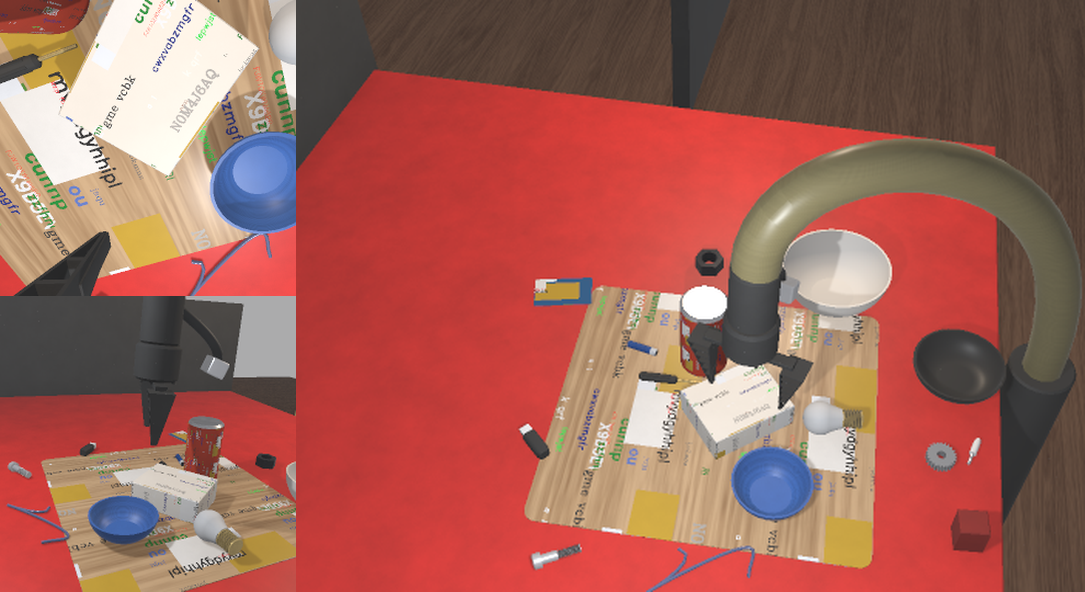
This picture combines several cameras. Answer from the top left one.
Along the camera's viewing axis, the screwdriver at x=17, y=68 is 0.226 metres out.
Along the camera's viewing axis, the surface at x=11, y=51 is 0.234 metres out.
Along the camera's viewing axis, the box at x=156, y=69 is 0.176 metres out.
Along the camera's viewing axis, the bowl at x=267, y=182 is 0.232 metres out.
Along the camera's viewing axis, the surface at x=185, y=126 is 0.188 metres out.
Along the camera's viewing axis, the surface at x=76, y=224 is 0.296 metres out.
The surface at x=55, y=38 appears at a camera distance of 0.222 metres.
